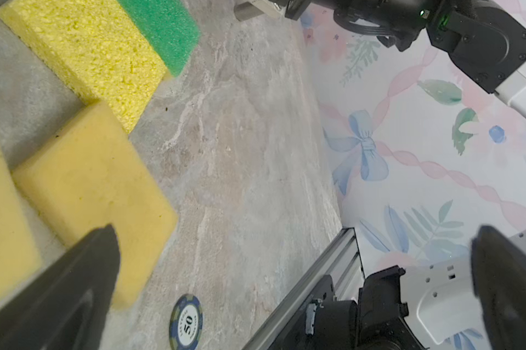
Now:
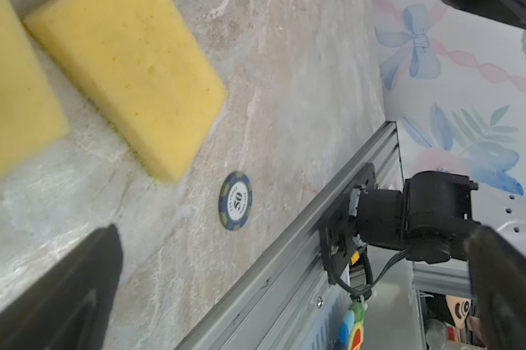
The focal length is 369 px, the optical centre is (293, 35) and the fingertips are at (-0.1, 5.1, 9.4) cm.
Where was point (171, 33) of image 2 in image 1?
[129, 169]
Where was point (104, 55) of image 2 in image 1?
[73, 196]
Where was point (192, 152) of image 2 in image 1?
[144, 278]
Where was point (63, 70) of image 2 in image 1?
[38, 212]
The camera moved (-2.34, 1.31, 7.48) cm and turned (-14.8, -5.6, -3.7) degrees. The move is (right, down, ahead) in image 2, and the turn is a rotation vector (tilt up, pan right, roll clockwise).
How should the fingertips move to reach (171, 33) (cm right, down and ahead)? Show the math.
Match in image 1: (129, 169)
Lens distortion: small, but non-square pixels can throw off triangulation
Estimated depth ~ 22.6 cm
Right of the camera = (x - centre x) * depth / focal length = (171 - 293) * 22.6 / 369 = -7.5 cm
Down from the camera = (y - centre y) * depth / focal length = (33 - 35) * 22.6 / 369 = -0.1 cm
Offset = (right, down, depth) - fingertips = (-7.5, -0.1, 22.6) - (-0.1, 5.1, 9.4) = (-7.4, -5.2, 13.2) cm
Between the fingers? no
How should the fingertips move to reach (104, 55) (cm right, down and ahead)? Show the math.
Match in image 1: (73, 196)
Lens distortion: small
Without the rotation = (73, 196) rotated by (14.8, 5.6, 3.7) degrees = (126, 76)
Disparity in x = 126 - 104 = 22 px
Pixels from centre = 126 - 293 = -167 px
Depth = (focal length * move right - pixels from centre * move ahead) / disparity = (369 * (-2.34) - (-167) * 7.48) / 22 = (-863.46 - (-1249.16)) / 22 = 385.7 / 22 = 17.5 cm
Right of the camera = (x - centre x) * depth / focal length = (104 - 293) * 17.5 / 369 = -9.0 cm
Down from the camera = (y - centre y) * depth / focal length = (55 - 35) * 17.5 / 369 = 0.9 cm
Offset = (right, down, depth) - fingertips = (-9.0, 0.9, 17.5) - (-0.1, 5.1, 9.4) = (-8.9, -4.2, 8.1) cm
Between the fingers? no
